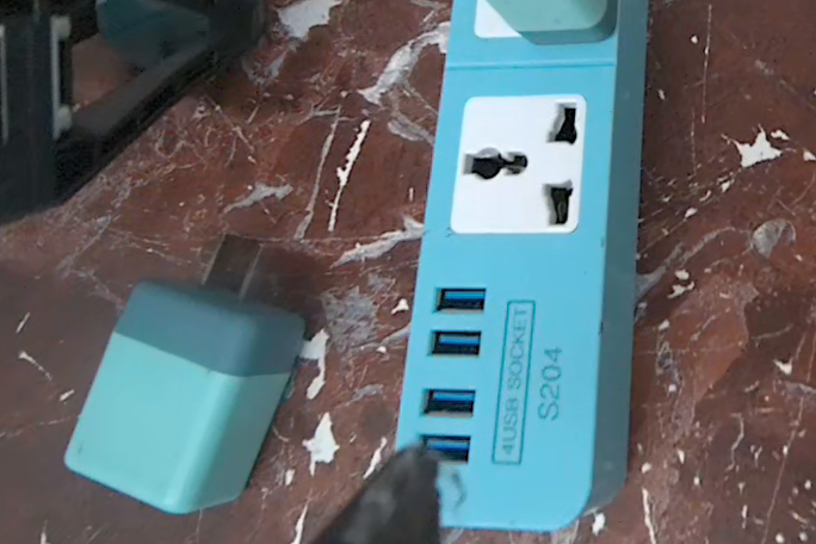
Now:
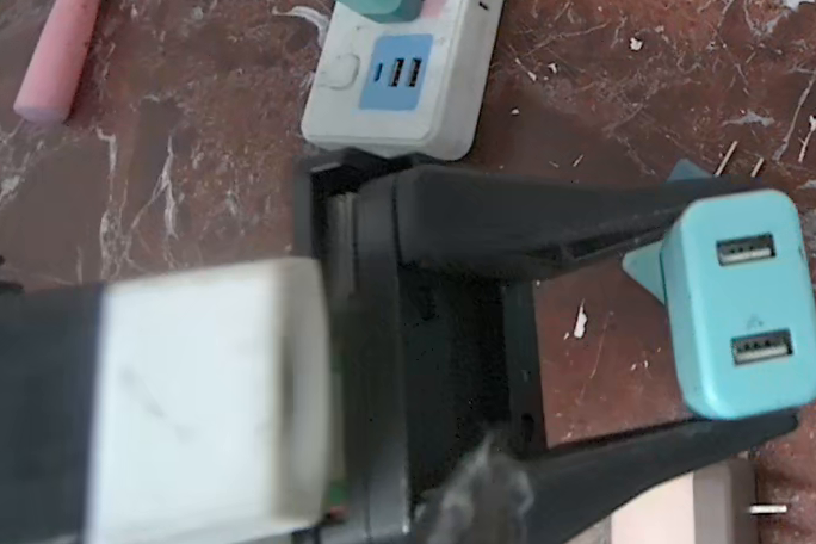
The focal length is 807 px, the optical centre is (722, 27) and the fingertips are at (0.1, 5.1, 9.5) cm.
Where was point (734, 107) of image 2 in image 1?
[238, 186]
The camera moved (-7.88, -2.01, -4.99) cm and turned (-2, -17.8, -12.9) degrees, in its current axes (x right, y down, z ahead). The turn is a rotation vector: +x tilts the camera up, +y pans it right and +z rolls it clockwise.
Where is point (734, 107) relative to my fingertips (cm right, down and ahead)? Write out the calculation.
Same point in image 1: (238, 186)
Lens distortion: small
Without the rotation = (238, 186) rotated by (2, 17.8, 12.9) degrees = (517, 68)
Parallax in x = 517 - 734 = -217 px
Pixels from centre = 517 - 722 = -205 px
Depth = (focal length * move right - pixels from centre * move ahead) / parallax = (807 * (-7.88) - (-205) * (-4.99)) / (-217) = (-6359.16 - 1022.95) / (-217) = -7382.11 / (-217) = 34.0 cm
Right of the camera ~ 0.5 cm
Down from the camera ~ 3.2 cm
From the fingertips = (right, down, depth) - fingertips = (0.5, 3.2, 34.0) - (0.1, 5.1, 9.5) = (0.4, -1.9, 24.5) cm
Between the fingers? no
